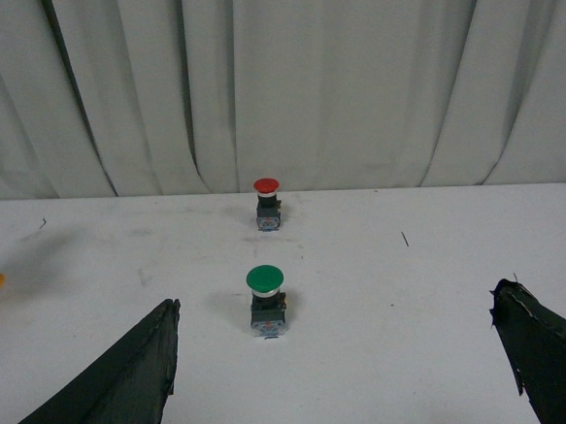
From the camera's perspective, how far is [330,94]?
60.0 cm

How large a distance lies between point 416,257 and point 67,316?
1.505 ft

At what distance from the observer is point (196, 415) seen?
352 millimetres

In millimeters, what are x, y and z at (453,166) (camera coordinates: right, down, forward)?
(304, -81, 679)

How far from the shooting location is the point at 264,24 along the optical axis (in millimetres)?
538

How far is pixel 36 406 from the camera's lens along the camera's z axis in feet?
1.210

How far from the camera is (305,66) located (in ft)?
1.883

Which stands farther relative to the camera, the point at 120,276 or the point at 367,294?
the point at 120,276

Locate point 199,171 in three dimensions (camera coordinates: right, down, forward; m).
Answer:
(-0.148, -0.072, 0.688)

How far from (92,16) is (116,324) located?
0.422 metres

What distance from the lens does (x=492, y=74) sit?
1.907 ft

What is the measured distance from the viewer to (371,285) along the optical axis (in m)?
0.492

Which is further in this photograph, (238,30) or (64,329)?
(238,30)

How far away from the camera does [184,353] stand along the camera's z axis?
41.2 centimetres

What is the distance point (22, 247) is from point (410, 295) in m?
0.575

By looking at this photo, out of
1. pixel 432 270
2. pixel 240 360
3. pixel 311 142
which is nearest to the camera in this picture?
pixel 240 360

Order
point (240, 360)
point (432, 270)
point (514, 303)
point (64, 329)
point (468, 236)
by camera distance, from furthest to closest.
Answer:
point (468, 236) > point (432, 270) > point (64, 329) > point (240, 360) > point (514, 303)

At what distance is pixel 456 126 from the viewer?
62.7 centimetres

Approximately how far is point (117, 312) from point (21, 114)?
387 mm

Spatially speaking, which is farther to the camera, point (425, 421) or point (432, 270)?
point (432, 270)

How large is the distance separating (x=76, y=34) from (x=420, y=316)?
59.8 centimetres

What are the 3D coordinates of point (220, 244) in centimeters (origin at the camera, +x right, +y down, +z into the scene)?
(-9.3, 5.0, 58.2)

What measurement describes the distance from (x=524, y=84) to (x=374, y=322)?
1.504ft
